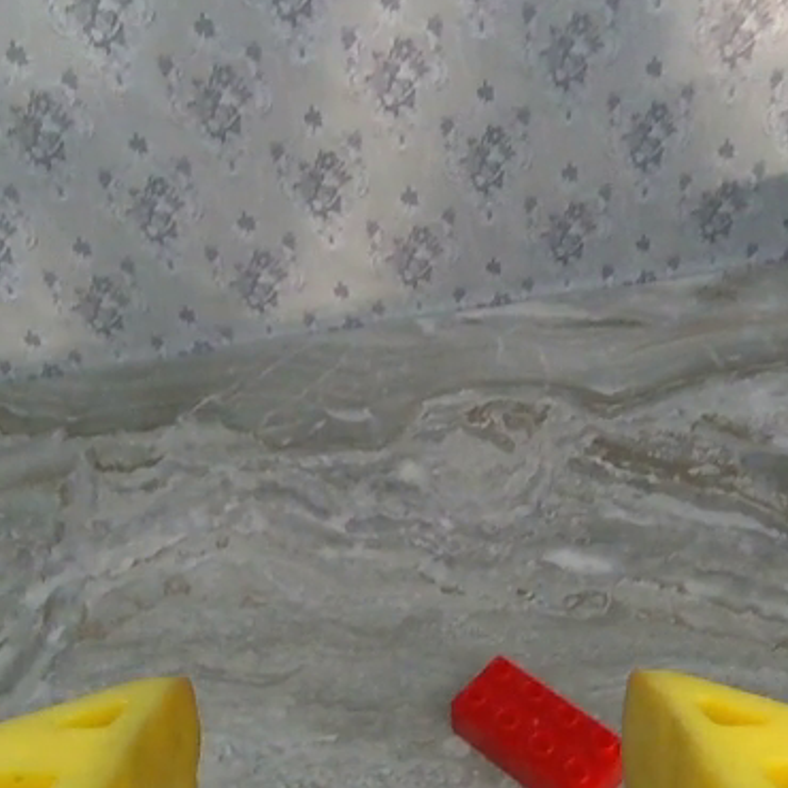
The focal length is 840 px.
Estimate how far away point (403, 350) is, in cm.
57.9
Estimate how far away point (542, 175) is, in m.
0.59
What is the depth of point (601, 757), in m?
0.30
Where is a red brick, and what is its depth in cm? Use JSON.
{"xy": [537, 740], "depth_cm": 31.0}
